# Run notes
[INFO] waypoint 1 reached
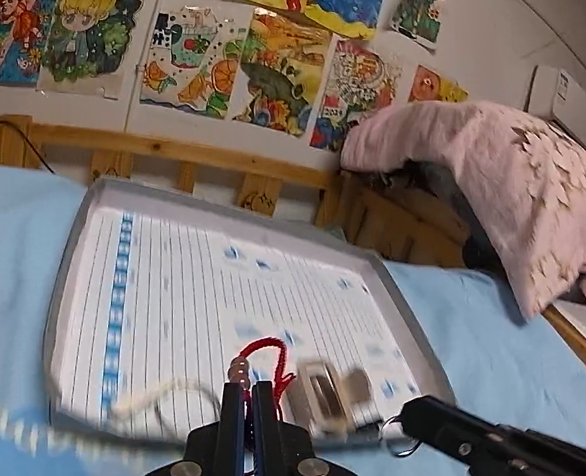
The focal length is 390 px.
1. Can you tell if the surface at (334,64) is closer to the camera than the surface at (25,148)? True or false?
False.
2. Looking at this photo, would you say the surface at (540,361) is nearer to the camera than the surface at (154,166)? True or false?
True.
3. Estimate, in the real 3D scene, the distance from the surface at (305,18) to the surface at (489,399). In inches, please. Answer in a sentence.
The distance from the surface at (305,18) to the surface at (489,399) is 44.5 inches.
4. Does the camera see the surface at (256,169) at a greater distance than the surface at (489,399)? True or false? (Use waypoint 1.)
True.
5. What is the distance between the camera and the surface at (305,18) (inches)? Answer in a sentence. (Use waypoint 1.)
Looking through the camera, the surface at (305,18) is about 42.7 inches away.
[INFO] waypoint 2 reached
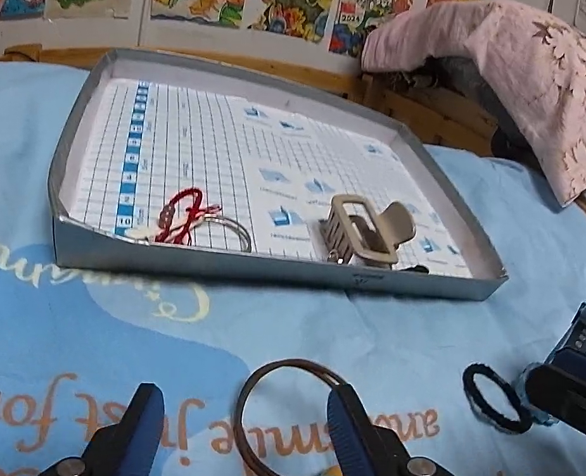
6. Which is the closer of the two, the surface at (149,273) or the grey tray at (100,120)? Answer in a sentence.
Of the surface at (149,273) and the grey tray at (100,120), the shallower in depth is the surface at (149,273).
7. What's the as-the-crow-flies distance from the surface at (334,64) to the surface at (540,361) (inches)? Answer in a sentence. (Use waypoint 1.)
The direct distance between the surface at (334,64) and the surface at (540,361) works out to 40.9 inches.
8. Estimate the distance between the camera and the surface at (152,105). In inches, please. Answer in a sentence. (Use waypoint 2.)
Seen from the camera, the surface at (152,105) lies at a depth of 12.6 inches.
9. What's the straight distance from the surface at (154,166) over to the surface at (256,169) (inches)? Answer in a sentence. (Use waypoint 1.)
The real-world distance between the surface at (154,166) and the surface at (256,169) is approximately 12.1 inches.
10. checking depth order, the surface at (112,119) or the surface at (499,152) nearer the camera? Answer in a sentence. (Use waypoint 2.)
Comparing how far the surface at (112,119) and the surface at (499,152) are from the camera, the nearer is the surface at (112,119).
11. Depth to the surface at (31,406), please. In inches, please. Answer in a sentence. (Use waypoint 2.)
The photo places the surface at (31,406) at a depth of 4.2 inches.
